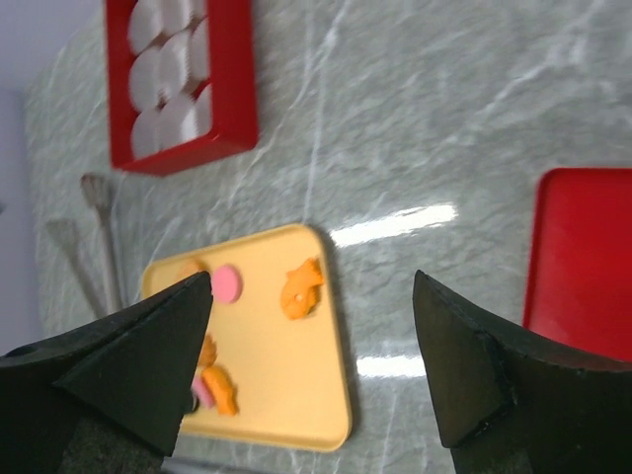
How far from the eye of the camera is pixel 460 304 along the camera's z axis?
10.8cm

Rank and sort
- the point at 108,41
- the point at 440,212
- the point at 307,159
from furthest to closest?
the point at 108,41 → the point at 307,159 → the point at 440,212

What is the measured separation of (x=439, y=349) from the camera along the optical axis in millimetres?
113

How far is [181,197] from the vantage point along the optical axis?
1.674ft

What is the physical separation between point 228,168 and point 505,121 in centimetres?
30.1

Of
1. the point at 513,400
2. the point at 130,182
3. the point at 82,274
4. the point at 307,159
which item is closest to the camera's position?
the point at 513,400

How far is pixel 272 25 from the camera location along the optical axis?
0.427 metres

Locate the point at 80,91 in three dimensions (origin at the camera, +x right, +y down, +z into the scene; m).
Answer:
(-0.423, -0.250, 0.669)

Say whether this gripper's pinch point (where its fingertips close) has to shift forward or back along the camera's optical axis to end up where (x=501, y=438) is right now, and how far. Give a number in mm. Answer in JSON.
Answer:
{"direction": "back", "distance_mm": 74}

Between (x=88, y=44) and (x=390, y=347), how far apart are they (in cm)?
70.1

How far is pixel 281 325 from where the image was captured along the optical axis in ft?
1.345

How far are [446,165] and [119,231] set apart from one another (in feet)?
1.636

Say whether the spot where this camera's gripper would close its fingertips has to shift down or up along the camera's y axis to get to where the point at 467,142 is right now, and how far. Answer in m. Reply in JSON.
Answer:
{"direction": "up", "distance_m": 0.093}

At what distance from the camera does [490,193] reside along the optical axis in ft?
0.985

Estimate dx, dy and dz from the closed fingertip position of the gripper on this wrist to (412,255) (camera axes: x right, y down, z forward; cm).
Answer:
(8.2, -0.1, 18.5)

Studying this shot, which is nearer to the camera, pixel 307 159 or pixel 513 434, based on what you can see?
pixel 513 434

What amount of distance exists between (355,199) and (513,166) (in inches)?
5.40

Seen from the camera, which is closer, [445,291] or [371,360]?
[445,291]

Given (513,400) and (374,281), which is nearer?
(513,400)

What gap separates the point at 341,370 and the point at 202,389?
7.37 inches

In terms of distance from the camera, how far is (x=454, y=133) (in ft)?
1.037

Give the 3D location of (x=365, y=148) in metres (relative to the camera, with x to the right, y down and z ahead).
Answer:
(0.040, -0.080, 0.361)

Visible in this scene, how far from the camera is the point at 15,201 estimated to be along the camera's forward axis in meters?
0.772

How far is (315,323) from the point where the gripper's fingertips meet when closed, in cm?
24.7

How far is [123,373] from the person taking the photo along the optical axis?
0.284ft

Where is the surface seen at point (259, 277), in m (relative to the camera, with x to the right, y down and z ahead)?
(-0.070, 0.047, 0.428)

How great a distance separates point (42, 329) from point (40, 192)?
0.268 meters
